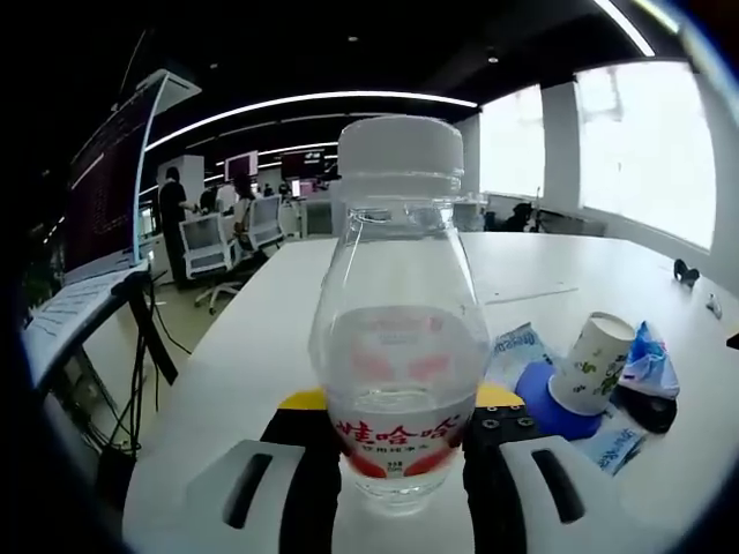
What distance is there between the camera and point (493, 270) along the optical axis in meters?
0.539

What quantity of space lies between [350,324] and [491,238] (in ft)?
3.035

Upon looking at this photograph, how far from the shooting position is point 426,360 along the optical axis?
0.062 m

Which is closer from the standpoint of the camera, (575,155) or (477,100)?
(575,155)

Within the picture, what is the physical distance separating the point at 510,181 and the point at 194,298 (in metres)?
4.655

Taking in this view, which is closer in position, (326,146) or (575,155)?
(575,155)

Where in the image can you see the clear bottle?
[401, 335]

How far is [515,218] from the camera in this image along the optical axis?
2.318 m

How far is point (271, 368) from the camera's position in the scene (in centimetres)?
24.8

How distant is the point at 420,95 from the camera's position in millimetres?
3090

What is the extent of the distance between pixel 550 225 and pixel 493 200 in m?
0.765

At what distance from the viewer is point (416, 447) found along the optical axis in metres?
0.067

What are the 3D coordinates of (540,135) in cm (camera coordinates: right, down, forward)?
(199.2, -200.3, 239.2)

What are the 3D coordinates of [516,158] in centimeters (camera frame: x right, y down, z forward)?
(187.1, -190.1, 300.4)

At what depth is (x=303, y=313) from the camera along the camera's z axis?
371mm

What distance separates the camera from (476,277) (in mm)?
501

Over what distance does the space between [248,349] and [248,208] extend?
96.49 inches
